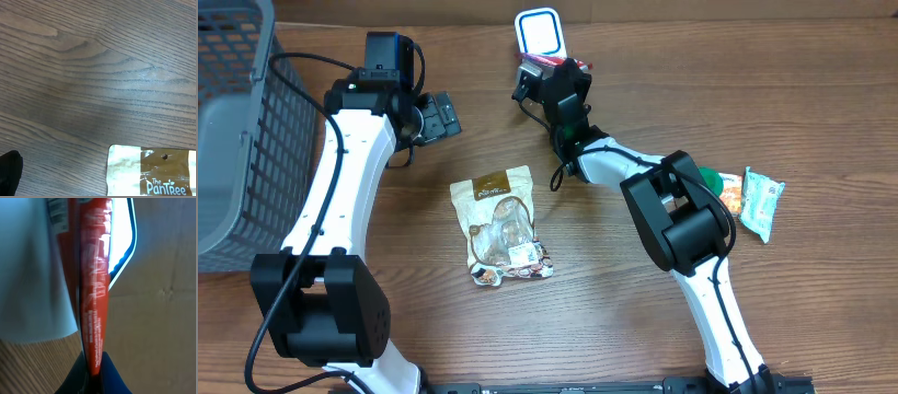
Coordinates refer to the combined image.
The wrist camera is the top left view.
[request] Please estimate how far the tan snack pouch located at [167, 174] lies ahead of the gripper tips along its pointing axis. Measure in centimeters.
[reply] approximately 11.1 cm
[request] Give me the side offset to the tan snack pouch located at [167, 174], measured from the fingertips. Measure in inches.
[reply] right 3.1 in
